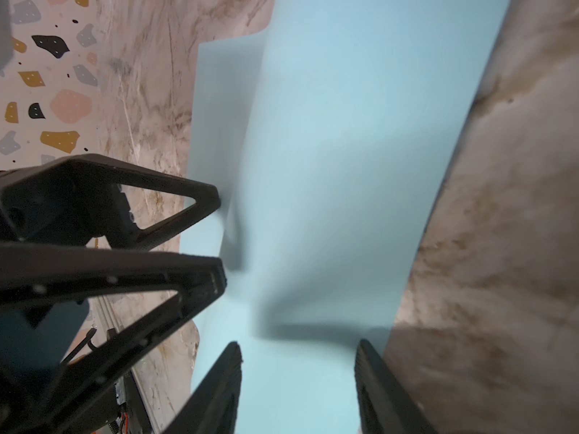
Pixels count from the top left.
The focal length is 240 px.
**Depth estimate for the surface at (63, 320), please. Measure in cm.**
11.2 centimeters.

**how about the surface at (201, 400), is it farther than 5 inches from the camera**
no

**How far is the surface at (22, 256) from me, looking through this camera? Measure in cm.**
Close to 6.7 centimeters.

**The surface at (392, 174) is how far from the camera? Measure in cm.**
Roughly 8.1 centimeters from the viewpoint.

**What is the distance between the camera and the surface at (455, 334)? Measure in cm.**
Estimated at 7.3 centimeters.

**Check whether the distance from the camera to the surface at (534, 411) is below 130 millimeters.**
yes

